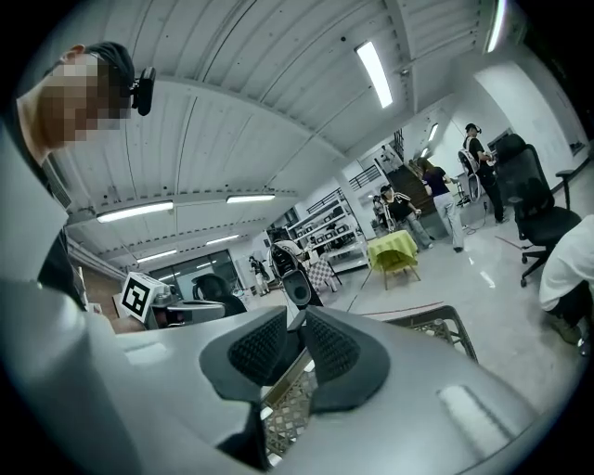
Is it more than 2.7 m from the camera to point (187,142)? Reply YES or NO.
NO
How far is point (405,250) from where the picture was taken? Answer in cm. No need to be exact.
I'd say 146 cm.
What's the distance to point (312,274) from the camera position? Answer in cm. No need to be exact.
I'd say 248 cm.
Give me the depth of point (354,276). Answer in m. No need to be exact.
3.06 m.
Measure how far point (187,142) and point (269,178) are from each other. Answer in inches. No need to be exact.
Just about 76 in.
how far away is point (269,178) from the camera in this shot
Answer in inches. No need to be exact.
121 in, roughly.
